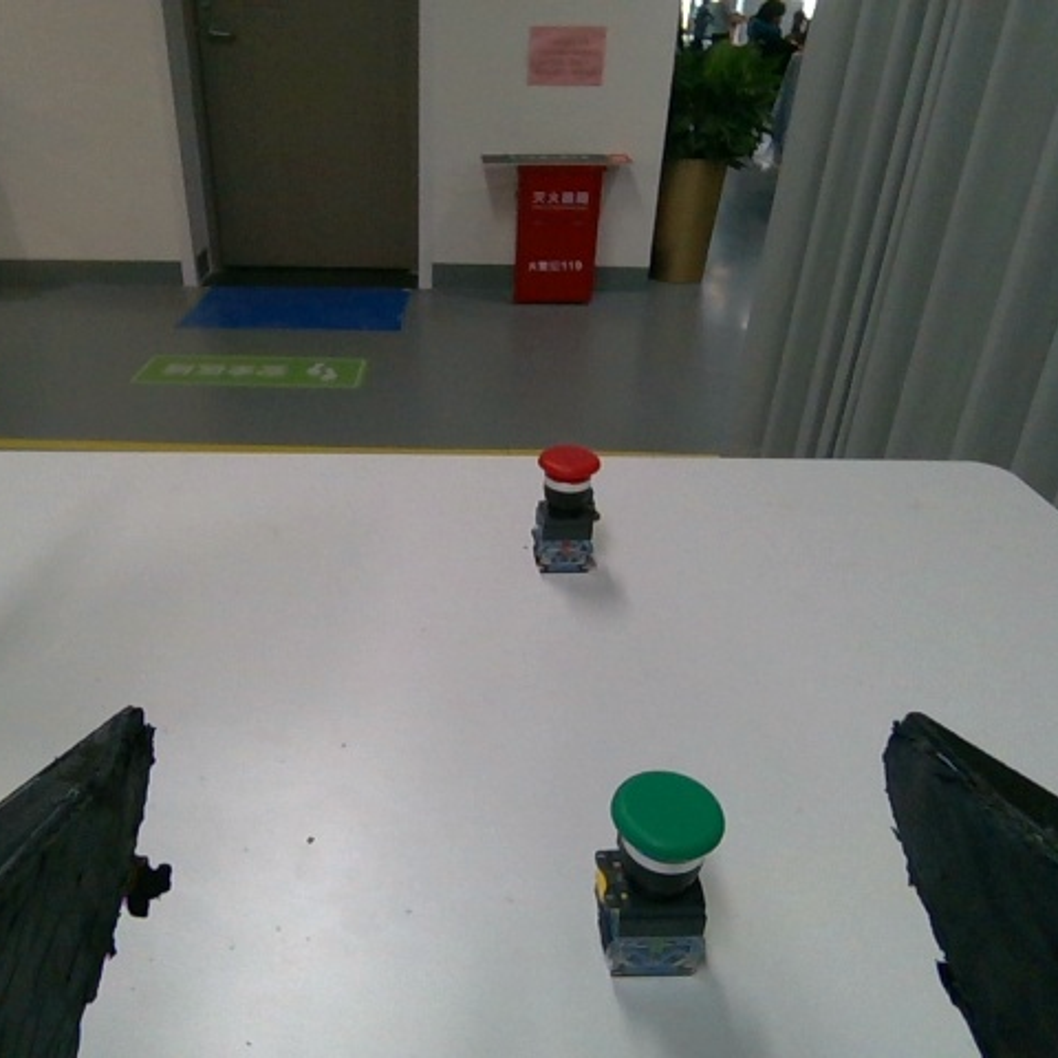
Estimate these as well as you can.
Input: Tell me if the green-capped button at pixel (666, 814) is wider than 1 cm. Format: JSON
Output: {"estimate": true}
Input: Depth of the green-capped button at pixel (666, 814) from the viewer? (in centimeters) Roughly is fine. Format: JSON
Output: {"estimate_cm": 29}
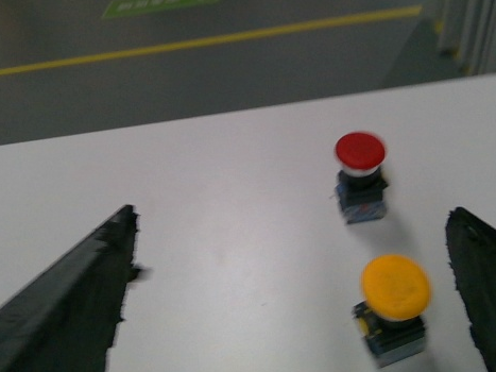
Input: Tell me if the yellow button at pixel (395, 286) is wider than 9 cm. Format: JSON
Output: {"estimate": false}
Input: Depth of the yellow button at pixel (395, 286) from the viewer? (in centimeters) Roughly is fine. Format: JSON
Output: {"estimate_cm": 23}
